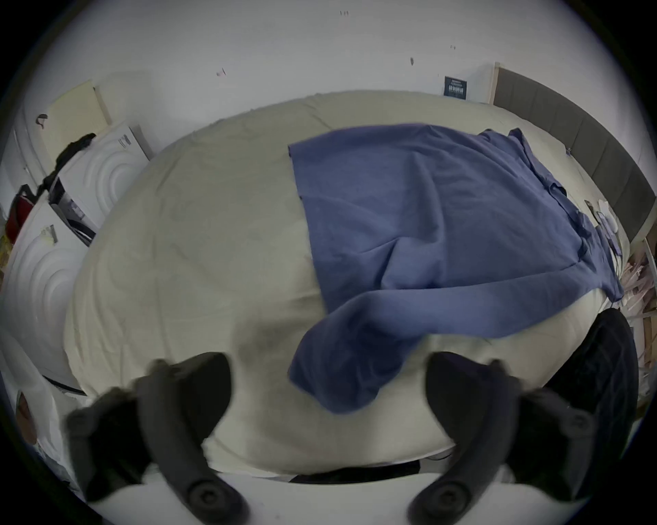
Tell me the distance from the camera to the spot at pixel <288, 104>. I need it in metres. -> Approximately 0.636 m
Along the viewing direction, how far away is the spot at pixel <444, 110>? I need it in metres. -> Approximately 0.461 m
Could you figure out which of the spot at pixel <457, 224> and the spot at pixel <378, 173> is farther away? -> The spot at pixel <378, 173>
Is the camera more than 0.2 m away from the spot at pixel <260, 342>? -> Nope
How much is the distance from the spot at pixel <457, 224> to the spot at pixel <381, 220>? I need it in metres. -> Approximately 0.089 m
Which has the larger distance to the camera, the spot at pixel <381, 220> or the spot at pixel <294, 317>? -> The spot at pixel <381, 220>
